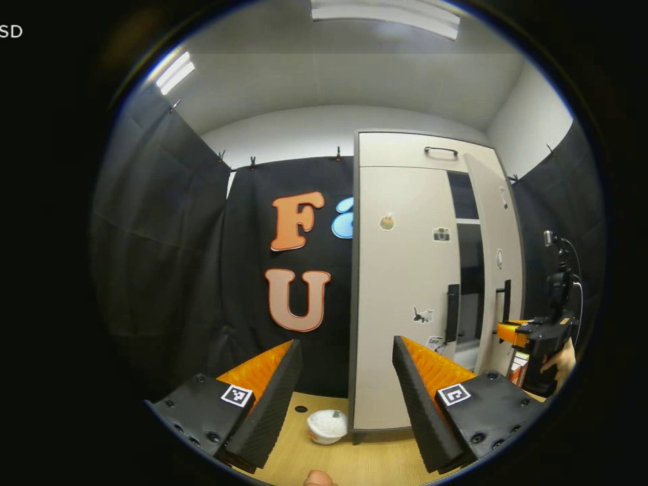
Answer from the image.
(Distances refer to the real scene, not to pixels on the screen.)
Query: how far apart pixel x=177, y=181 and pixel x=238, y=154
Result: Roughly 54.1 in in a straight line.
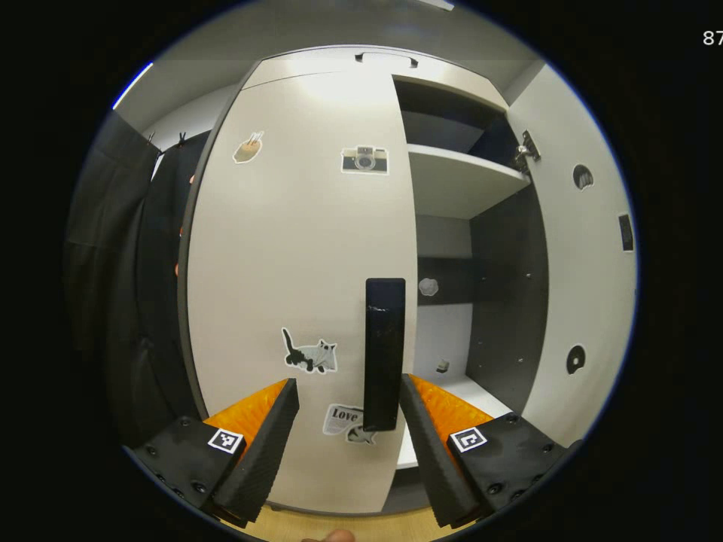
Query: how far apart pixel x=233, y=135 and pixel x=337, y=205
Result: Roughly 7.3 in in a straight line.
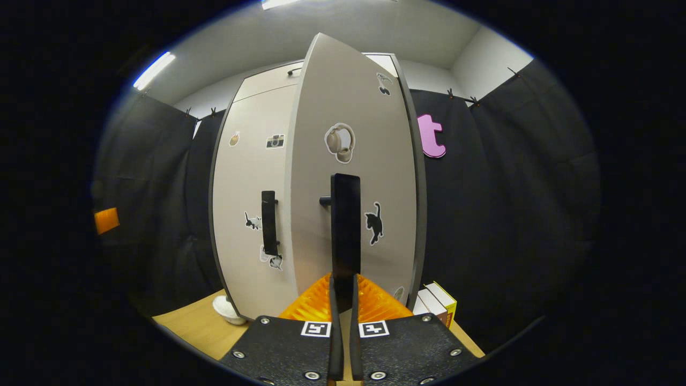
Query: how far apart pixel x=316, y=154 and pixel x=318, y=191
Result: Roughly 1.7 in in a straight line.
